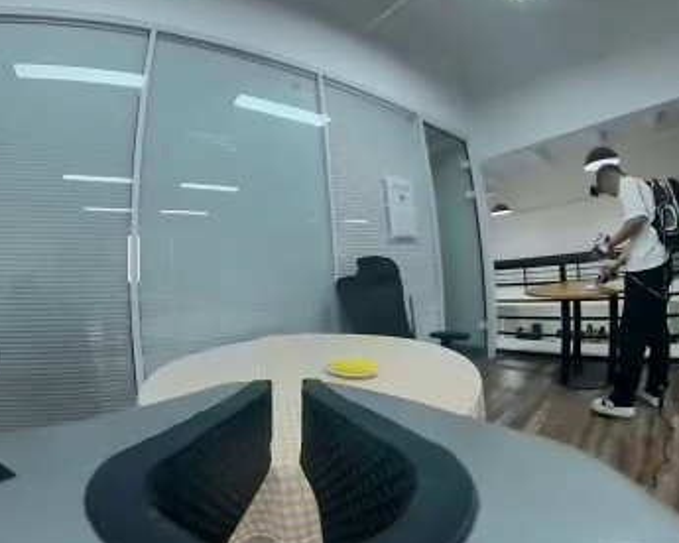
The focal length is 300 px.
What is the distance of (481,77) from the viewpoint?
9.381 feet

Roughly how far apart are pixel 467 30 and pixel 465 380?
3480 mm

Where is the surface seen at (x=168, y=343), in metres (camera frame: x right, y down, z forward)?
(-0.735, 0.333, 1.163)

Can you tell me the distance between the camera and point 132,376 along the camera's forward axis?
1.051 m

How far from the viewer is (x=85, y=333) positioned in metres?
0.940

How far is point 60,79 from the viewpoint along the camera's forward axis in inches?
32.11

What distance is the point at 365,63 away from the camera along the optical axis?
207.1 centimetres

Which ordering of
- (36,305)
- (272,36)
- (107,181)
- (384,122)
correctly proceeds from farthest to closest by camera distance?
1. (384,122)
2. (272,36)
3. (107,181)
4. (36,305)

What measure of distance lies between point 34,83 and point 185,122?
0.767 metres

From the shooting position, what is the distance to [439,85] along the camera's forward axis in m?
2.754

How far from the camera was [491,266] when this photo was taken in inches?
118.93

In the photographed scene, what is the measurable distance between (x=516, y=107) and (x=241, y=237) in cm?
304.6

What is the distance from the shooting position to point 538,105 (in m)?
2.491

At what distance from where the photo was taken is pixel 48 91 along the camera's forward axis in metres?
0.788

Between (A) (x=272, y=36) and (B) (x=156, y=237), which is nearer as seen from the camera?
(B) (x=156, y=237)

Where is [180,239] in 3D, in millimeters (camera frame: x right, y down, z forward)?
(-713, -137, 1209)

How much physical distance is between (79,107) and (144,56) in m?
0.442

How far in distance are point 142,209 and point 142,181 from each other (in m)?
0.129

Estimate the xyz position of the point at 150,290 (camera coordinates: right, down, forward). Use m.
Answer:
(-0.803, 0.097, 1.123)

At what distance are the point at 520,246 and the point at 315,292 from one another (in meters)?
3.082

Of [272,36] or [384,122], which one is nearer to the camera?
[272,36]

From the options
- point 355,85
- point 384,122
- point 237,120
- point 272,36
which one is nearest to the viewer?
point 237,120

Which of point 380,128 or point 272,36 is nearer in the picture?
point 272,36
